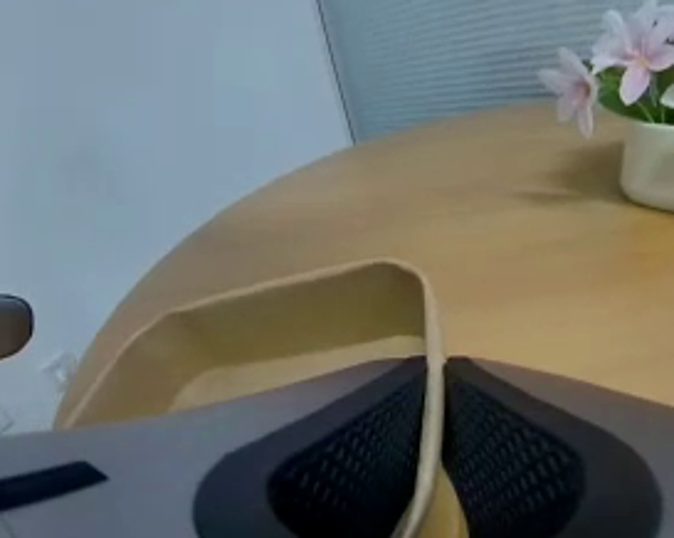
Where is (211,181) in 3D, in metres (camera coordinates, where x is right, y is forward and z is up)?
(-0.371, 1.086, 0.239)

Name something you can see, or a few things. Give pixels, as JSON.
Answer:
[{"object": "container", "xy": [243, 326]}]

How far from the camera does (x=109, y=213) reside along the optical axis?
957mm

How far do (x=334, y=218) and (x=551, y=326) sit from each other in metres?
0.29

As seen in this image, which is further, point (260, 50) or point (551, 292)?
point (260, 50)

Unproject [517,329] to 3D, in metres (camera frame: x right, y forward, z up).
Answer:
(0.108, 0.217, -0.042)

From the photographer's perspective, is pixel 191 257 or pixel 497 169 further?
pixel 191 257

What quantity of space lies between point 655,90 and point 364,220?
0.31 meters

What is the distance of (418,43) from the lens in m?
0.83

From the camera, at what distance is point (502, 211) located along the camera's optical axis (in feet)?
1.10

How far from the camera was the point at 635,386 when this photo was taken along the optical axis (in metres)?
0.15

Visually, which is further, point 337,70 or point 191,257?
point 337,70

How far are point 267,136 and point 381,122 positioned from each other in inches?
14.00

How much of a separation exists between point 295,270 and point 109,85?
86.2 cm

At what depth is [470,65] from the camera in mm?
775

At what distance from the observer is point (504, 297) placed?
24.3cm

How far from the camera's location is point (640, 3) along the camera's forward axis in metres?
0.43

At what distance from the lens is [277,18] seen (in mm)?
983
